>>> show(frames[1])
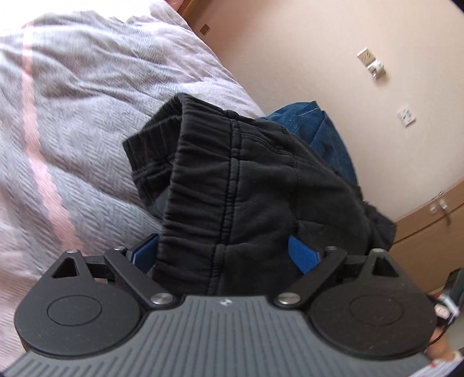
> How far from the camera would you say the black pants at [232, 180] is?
14.8cm from the camera.
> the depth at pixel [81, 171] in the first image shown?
The depth is 20.4cm.
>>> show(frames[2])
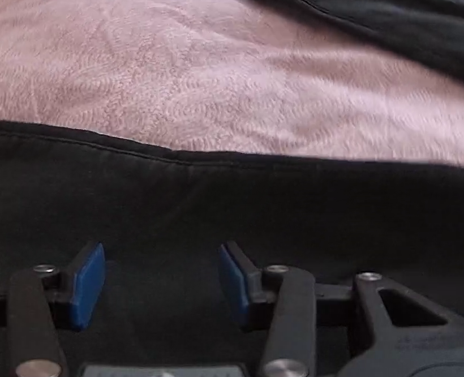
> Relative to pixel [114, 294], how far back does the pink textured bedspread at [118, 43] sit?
Around 8.3cm, I think.
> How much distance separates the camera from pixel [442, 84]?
Somewhere near 26.6cm.
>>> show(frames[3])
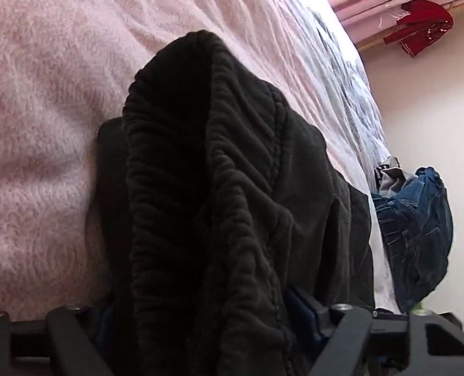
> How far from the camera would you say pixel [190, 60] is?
Somewhere near 13.8cm.
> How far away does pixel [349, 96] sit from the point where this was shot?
It's 104.0cm away.
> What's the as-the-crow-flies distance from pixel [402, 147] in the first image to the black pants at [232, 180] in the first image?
About 119.6cm apart.
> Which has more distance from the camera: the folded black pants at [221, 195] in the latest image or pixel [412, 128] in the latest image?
I'd go with pixel [412, 128] in the latest image.
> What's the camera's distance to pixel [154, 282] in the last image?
I'd say 11.5cm.
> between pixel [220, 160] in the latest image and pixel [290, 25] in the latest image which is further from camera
Pixel [290, 25] in the latest image, by depth.
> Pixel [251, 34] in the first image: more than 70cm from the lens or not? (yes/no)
Yes.
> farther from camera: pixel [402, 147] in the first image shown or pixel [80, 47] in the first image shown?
Probably pixel [402, 147] in the first image shown.
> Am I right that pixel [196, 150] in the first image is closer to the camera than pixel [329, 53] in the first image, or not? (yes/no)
Yes.
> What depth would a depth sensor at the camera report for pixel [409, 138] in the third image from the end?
I'd say 82.9cm.
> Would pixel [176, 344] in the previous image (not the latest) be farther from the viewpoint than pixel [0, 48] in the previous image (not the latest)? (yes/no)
No.
